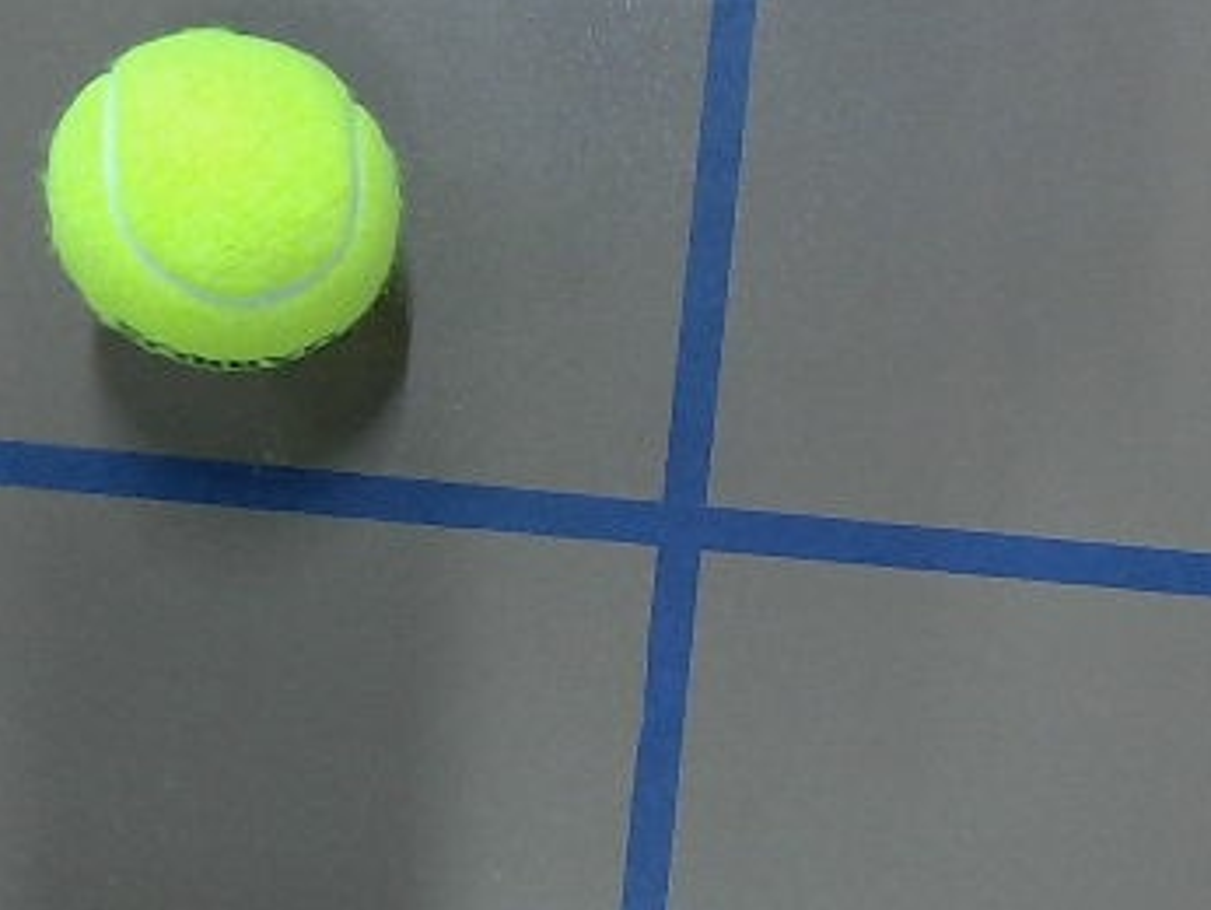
- width across the ball @ (222, 180) (cm): 6.6
